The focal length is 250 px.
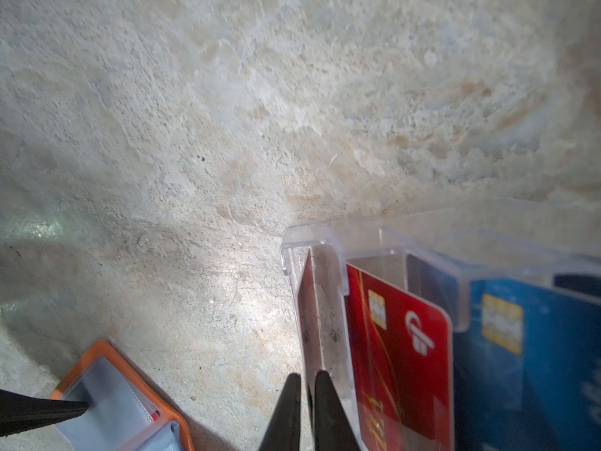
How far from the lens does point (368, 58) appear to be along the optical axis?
0.371 feet

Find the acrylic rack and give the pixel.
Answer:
(307, 236)

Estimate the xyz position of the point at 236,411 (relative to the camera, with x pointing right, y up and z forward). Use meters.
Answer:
(-0.042, -0.115, 0.160)

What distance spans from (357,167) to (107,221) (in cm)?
14.5

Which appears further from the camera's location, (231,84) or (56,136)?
(56,136)

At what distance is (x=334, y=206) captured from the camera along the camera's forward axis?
0.126 metres

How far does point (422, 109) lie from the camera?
0.113 m

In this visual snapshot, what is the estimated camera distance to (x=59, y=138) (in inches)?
5.70

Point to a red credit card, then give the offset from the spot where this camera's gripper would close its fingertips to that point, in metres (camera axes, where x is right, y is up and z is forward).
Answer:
(305, 312), offset (0.003, 0.011, 0.047)

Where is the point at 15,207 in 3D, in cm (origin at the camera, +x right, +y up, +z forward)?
(-17.6, 1.1, 15.8)

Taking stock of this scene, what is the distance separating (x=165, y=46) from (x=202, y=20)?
0.022m

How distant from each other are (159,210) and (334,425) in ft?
0.431

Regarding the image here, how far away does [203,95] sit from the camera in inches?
5.01

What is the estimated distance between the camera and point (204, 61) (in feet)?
0.409

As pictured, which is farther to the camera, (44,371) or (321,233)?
(44,371)

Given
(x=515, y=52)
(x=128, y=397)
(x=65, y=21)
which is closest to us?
(x=515, y=52)

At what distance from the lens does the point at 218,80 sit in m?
0.125

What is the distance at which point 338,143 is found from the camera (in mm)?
121

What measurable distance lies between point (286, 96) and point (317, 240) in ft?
0.216
